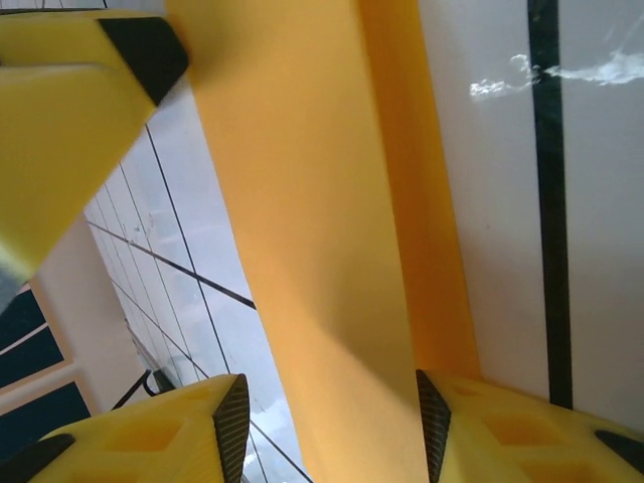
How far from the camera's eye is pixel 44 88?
0.070 m

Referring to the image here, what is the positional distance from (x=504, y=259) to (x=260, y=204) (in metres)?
0.078

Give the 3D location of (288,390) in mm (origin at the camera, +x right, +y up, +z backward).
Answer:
(-14, -61, -167)

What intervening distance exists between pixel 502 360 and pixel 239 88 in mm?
95

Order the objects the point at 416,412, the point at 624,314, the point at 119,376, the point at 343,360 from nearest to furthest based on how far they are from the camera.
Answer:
1. the point at 624,314
2. the point at 416,412
3. the point at 343,360
4. the point at 119,376

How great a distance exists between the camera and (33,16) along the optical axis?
0.121 metres

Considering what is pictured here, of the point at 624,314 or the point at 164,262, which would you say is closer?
the point at 624,314

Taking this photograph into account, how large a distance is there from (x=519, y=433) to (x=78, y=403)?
0.829 metres

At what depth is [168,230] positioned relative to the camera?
24.9cm

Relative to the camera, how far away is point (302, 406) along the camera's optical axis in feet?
0.523

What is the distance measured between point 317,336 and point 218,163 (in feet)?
0.230

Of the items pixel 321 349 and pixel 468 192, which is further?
pixel 321 349

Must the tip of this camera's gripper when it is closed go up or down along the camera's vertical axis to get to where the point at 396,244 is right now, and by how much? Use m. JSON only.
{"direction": "up", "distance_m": 0.035}

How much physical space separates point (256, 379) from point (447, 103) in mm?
183

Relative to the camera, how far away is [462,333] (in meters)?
0.082

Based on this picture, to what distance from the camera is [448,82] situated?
67 millimetres

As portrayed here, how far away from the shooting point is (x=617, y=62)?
0.159 ft

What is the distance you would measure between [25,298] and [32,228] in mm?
703

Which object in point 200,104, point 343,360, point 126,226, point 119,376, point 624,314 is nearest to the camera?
point 624,314

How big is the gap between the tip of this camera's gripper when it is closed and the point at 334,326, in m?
0.024

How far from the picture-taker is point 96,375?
2.351 ft

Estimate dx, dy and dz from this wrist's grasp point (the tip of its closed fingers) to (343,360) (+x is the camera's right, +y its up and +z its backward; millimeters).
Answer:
(4, 1, -24)

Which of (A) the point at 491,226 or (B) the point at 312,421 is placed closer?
(A) the point at 491,226

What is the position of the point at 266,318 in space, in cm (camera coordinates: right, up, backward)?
(-2.2, -2.9, -15.7)

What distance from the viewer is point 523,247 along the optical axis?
0.219 feet

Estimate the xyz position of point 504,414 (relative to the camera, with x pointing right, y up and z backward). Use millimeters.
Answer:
(32, -30, -69)

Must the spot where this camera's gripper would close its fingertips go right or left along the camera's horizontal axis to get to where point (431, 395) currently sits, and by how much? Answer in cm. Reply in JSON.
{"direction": "right", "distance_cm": 2.1}
